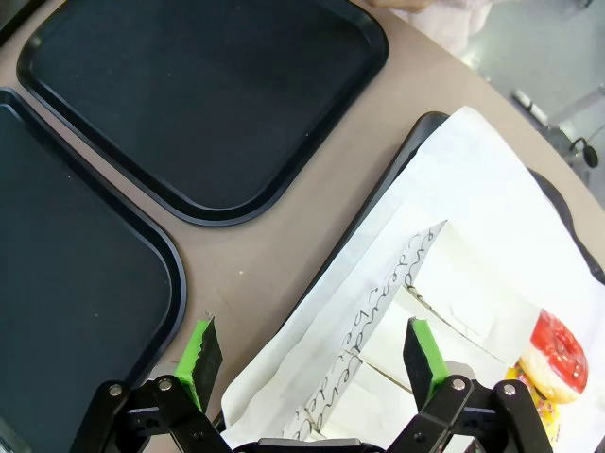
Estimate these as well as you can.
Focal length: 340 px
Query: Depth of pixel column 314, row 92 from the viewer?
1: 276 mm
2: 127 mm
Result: 1
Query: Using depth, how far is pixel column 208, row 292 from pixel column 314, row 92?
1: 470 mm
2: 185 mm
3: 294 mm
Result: 2
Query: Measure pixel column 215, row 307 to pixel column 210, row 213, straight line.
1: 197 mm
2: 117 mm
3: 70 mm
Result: 3
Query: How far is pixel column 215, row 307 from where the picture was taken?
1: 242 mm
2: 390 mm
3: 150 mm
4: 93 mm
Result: 1
